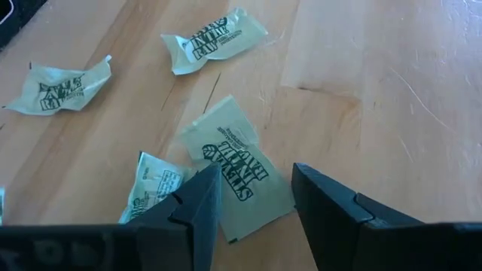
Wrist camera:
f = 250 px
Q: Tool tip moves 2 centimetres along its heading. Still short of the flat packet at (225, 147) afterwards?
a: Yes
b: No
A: b: No
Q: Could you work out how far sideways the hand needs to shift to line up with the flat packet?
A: left: 1.7 centimetres
